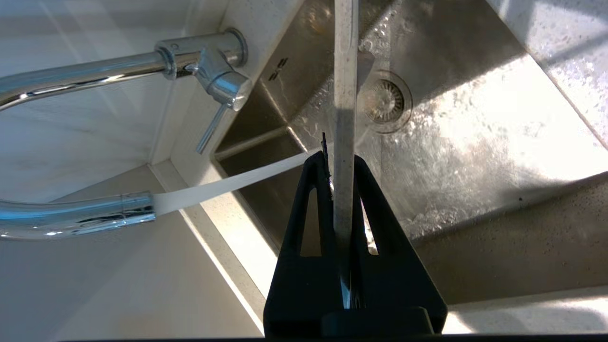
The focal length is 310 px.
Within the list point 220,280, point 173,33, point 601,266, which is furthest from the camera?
point 220,280

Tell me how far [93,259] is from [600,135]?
0.926 metres

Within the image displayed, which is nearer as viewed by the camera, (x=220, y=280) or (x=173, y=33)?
(x=173, y=33)

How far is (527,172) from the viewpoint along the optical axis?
0.459 meters

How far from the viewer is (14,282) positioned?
1.834 ft

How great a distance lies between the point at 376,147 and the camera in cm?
64.6

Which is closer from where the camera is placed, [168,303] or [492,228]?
[492,228]

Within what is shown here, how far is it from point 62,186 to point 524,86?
0.793m

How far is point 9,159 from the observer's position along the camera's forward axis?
16.70 inches

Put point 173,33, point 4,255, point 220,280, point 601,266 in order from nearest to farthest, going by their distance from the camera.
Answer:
point 601,266 < point 173,33 < point 4,255 < point 220,280

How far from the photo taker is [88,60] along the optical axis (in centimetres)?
36.5

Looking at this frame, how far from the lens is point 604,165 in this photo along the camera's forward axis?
1.282 ft

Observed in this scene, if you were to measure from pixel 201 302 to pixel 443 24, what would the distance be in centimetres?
77.4

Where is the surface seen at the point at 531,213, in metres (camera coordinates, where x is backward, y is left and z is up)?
(-0.448, -0.339, -0.064)

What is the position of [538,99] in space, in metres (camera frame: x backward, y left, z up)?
(-0.420, -0.327, 0.100)

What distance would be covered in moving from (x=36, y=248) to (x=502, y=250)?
848mm

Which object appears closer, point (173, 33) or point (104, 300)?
point (173, 33)

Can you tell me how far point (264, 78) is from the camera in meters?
0.486

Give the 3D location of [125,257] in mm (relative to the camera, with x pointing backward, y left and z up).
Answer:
(-695, 417, -200)

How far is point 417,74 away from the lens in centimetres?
53.5

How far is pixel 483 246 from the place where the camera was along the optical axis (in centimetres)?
46.9

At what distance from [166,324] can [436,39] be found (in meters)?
0.793

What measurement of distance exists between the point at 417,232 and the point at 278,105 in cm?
38.4
